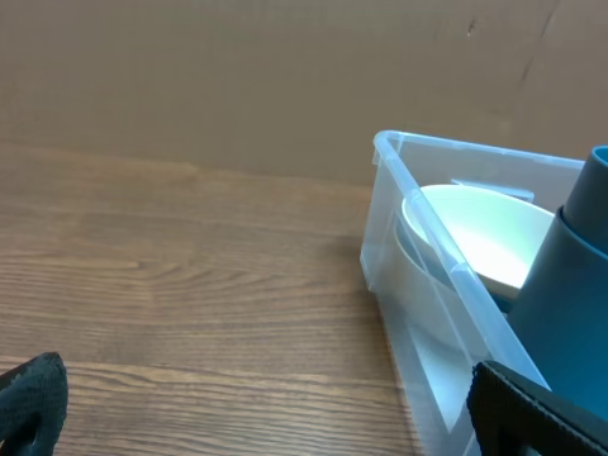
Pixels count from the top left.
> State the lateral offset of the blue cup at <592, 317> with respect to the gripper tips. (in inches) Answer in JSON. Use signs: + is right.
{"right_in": 5.2}
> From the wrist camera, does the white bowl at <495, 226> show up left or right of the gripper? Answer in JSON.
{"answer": "right"}
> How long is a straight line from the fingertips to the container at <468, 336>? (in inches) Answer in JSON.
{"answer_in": 6.2}
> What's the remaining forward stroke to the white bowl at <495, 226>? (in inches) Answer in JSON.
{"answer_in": 11.9}
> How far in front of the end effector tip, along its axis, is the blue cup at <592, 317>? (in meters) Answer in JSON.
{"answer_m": 0.064}
